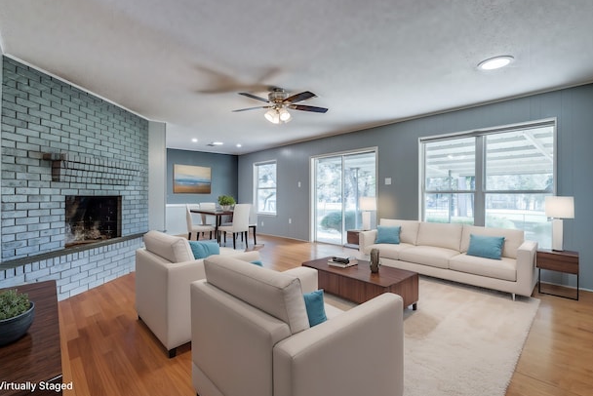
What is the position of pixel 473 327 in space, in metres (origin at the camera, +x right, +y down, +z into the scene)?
(1.58, 1.15, 2.55)

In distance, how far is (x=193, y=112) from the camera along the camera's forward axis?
15.2 ft

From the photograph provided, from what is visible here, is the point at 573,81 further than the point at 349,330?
Yes

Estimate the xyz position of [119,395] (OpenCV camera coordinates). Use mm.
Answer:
(-1051, 1172, 1688)

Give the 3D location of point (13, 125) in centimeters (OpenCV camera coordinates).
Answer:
(-280, -72, 280)

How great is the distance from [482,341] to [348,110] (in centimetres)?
351

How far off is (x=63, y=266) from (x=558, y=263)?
18.2ft

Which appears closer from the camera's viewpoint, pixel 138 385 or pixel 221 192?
pixel 138 385

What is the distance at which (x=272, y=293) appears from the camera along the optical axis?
1.20 meters

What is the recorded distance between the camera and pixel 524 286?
3.11 m

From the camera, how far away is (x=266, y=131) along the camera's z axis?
236 inches

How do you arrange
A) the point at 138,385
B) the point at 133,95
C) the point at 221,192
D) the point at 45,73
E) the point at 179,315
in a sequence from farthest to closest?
the point at 221,192 > the point at 133,95 > the point at 45,73 > the point at 179,315 > the point at 138,385

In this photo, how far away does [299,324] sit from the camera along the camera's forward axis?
3.94 feet

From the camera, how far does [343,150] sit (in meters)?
6.27

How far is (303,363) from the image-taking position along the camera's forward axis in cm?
102

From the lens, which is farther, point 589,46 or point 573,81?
point 573,81

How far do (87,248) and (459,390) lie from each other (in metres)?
4.04

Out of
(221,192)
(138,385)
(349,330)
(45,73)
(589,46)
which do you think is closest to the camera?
(349,330)

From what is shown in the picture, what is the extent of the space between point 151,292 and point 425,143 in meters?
4.68

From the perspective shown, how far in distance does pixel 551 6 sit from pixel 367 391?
9.18 feet

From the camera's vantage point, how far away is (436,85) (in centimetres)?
352

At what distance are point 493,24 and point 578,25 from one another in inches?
26.7

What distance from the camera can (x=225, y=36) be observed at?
94.3 inches
